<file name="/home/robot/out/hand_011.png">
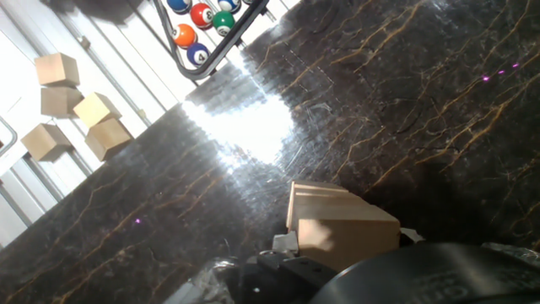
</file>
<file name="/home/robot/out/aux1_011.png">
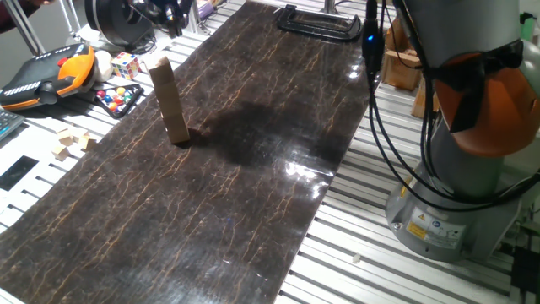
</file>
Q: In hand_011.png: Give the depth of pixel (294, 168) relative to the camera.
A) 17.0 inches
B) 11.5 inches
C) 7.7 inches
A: A)
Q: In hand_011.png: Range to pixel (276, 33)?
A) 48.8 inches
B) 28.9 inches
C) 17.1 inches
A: C)
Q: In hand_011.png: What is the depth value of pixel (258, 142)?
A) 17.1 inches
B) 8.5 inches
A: A)
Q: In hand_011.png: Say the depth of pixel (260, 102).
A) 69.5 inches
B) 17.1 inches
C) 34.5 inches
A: B)
